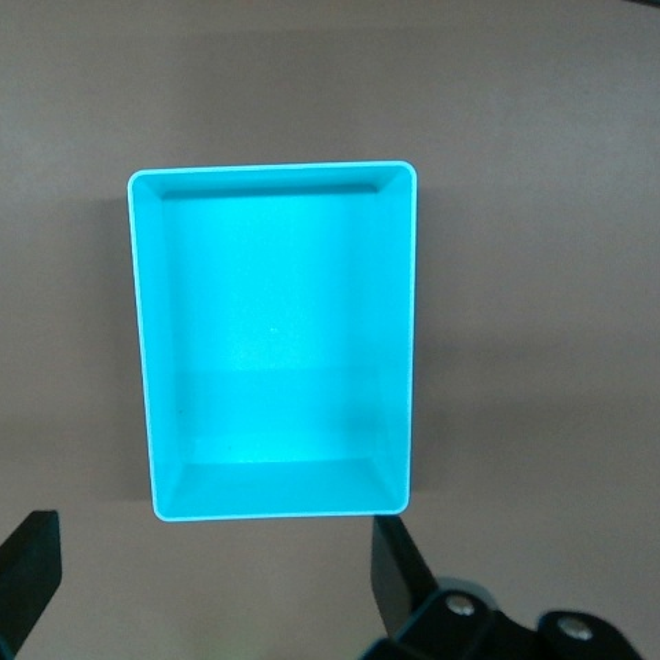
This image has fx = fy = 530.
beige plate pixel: beige plate not visible
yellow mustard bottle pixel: yellow mustard bottle not visible
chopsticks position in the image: not in this picture
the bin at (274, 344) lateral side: right
